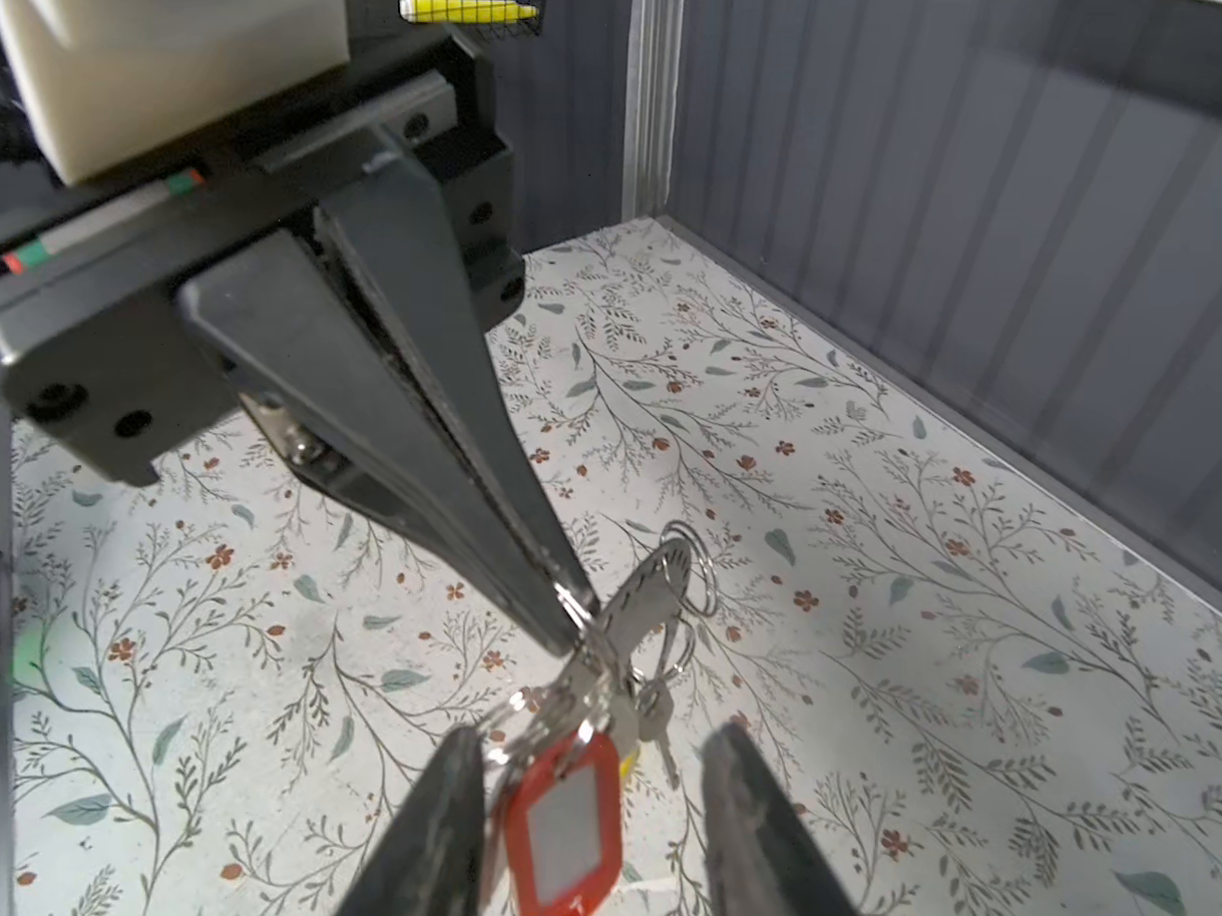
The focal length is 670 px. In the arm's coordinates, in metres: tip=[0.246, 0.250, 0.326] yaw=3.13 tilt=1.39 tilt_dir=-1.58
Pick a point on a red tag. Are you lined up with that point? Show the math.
Red tag: at (566, 831)
Spot straight below the gripper: (586, 885)
Offset right in the image ≈ -0.004 m
Offset up in the image ≈ 0.005 m
Image right, in the arm's axes = (cos(yaw), sin(yaw)) = (cos(3.13), sin(3.13)) = (-1.000, 0.012)
Image up, in the arm's axes = (-sin(yaw), cos(yaw)) = (-0.012, -1.000)
Move = offset right · image right + offset up · image up = -0.004 · (-1.000, 0.012) + 0.005 · (-0.012, -1.000) = (0.004, -0.005) m
New position = tip + move = (0.246, 0.250) + (0.004, -0.005) = (0.250, 0.245) m
Distance to move = √(0.004² + (-0.005)²) = 0.006 m
Lined up (within 0.02 m)? 0.006 < 0.02, so yes
